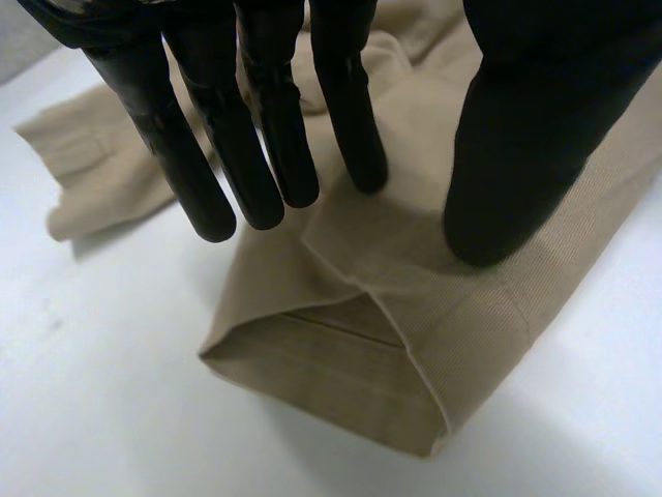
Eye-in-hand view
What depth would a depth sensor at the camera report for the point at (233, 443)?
15.7 centimetres
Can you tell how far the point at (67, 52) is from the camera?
58.7 centimetres
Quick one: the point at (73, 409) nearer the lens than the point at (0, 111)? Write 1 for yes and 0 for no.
1
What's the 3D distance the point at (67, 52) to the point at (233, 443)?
66.3 centimetres
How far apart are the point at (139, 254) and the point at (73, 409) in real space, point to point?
8.5 centimetres
